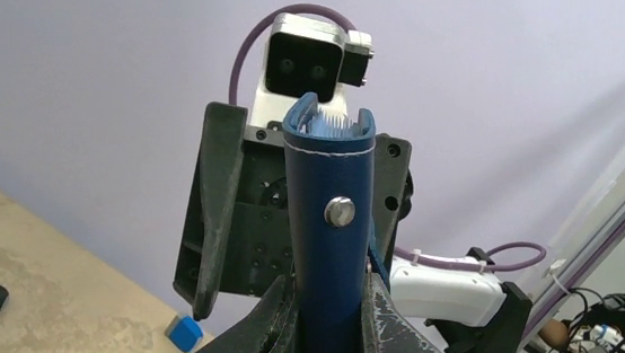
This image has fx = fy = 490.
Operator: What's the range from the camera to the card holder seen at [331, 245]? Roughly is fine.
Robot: 10 cm.
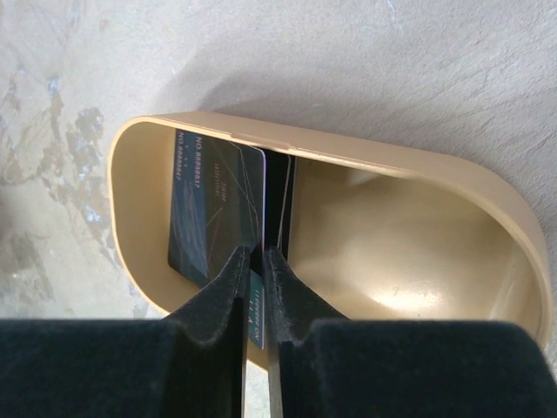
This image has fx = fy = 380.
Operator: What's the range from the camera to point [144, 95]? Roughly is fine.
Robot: 22 cm.
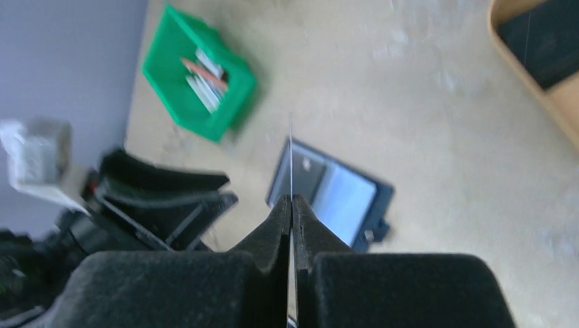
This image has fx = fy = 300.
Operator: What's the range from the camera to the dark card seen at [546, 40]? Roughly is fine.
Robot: 23 cm.
